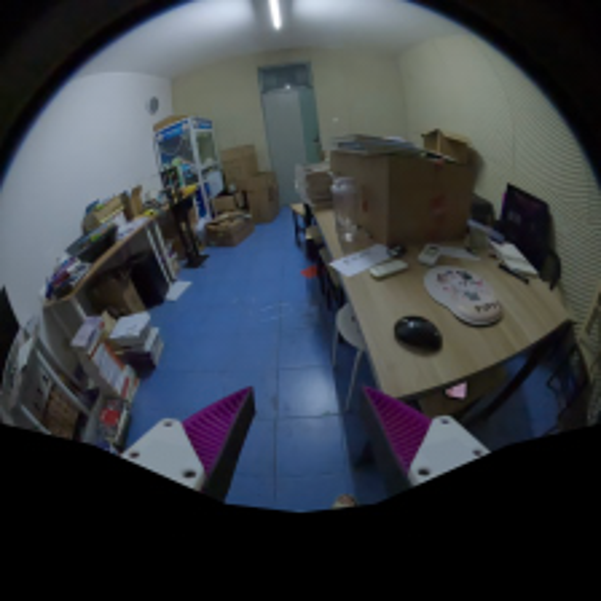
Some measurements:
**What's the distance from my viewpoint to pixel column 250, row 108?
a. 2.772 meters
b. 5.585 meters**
a

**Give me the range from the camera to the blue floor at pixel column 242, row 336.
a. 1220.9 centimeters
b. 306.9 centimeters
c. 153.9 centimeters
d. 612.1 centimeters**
c

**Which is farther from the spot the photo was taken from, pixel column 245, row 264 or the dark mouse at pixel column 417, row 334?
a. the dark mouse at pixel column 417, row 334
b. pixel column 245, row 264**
b

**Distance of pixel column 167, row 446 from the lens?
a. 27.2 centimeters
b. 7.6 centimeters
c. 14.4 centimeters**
b

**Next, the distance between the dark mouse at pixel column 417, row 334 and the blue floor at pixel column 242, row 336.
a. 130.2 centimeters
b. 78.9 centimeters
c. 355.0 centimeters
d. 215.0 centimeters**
a

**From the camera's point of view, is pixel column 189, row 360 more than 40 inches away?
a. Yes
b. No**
a

